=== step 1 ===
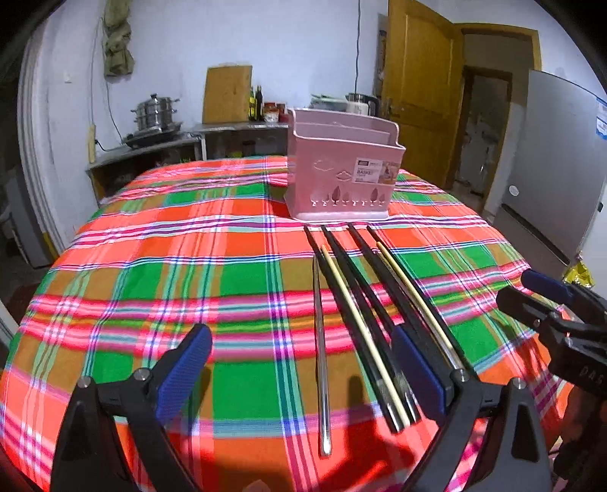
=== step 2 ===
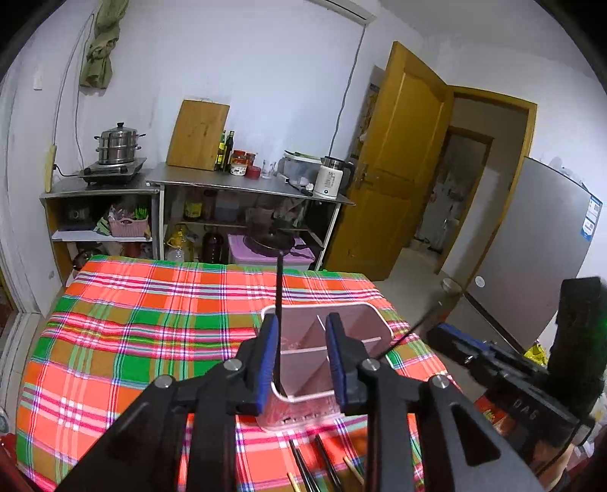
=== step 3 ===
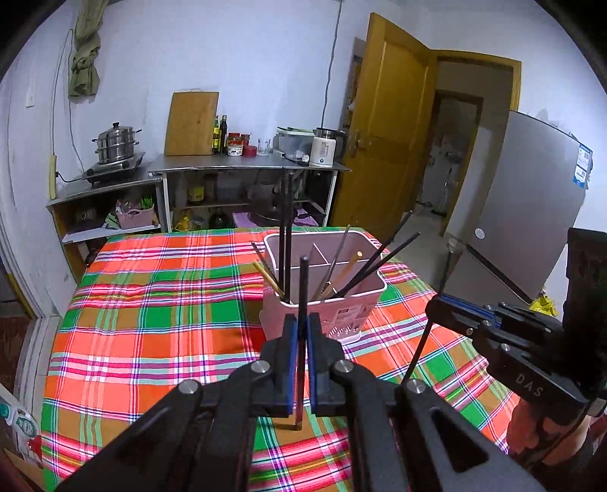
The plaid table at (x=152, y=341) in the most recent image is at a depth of 10.6 inches.
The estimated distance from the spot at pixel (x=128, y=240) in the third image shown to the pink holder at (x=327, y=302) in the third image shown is 20.4 inches.
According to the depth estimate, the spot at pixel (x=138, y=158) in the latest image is 37.3 inches from the camera.
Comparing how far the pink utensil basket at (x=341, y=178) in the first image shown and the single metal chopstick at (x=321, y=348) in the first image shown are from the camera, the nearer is the single metal chopstick.
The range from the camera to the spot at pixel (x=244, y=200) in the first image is 12.8 inches.
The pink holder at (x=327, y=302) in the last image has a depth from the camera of 10.1 inches.
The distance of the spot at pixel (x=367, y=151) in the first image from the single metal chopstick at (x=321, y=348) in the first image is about 8.9 inches.
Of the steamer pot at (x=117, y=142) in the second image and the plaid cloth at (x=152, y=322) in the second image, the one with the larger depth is the steamer pot.
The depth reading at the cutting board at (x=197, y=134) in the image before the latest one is 46.7 inches.
